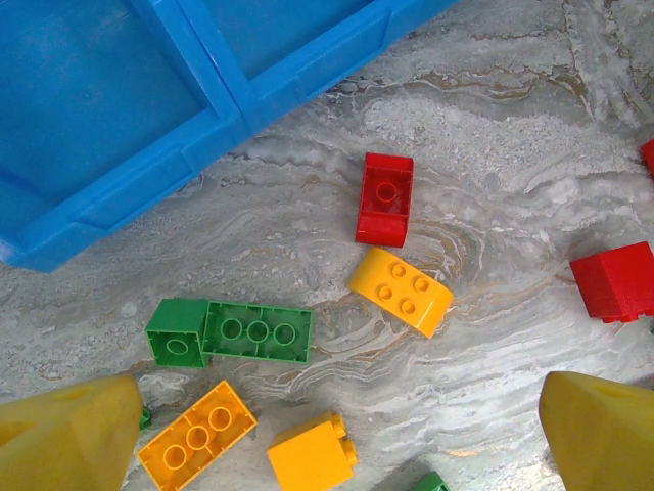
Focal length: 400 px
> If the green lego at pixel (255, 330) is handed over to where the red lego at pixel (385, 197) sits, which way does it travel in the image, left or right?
right
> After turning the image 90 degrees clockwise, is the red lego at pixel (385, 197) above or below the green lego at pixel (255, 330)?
below
